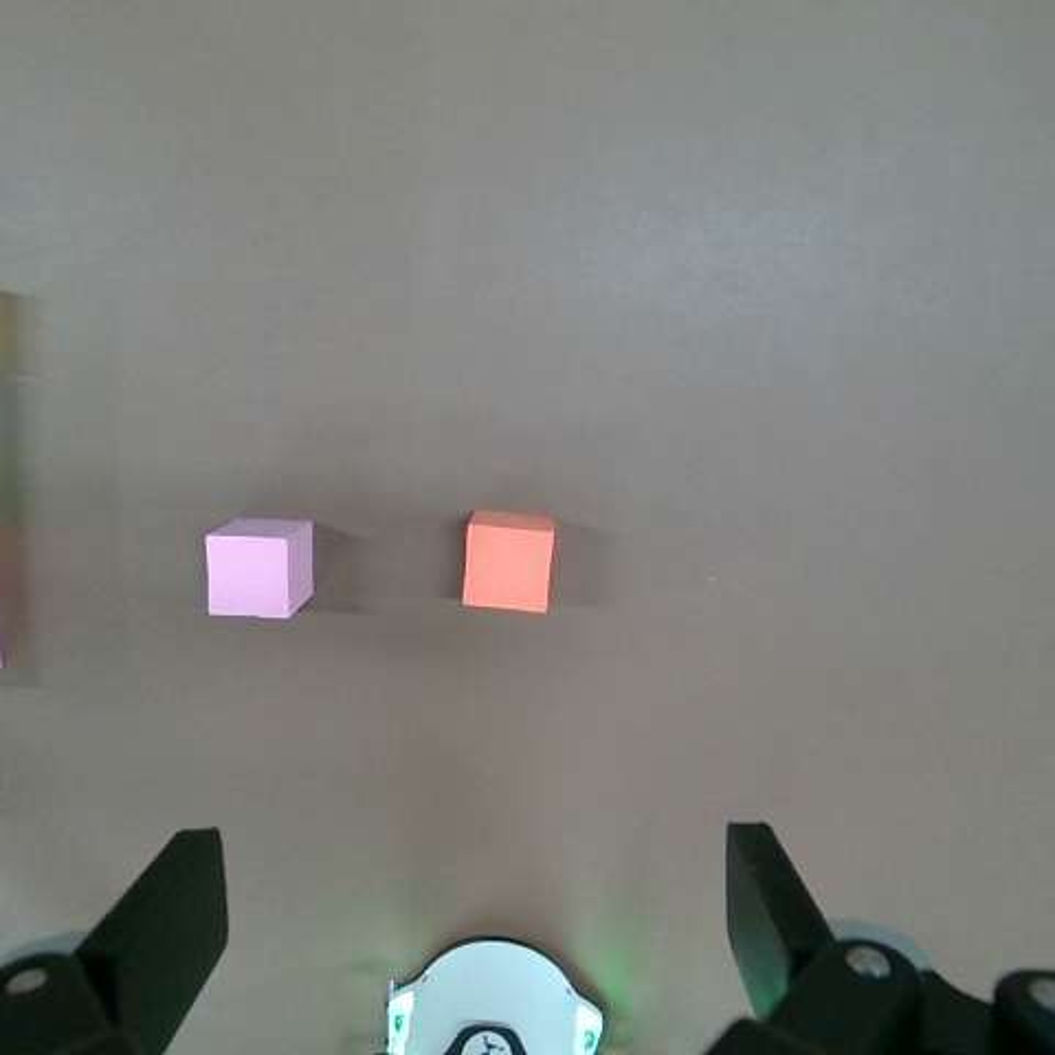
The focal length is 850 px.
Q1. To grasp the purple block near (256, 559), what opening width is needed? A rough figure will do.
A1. roughly 7 cm

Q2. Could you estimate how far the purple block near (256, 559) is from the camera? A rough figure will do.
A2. roughly 61 cm

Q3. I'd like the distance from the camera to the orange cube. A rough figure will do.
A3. roughly 61 cm

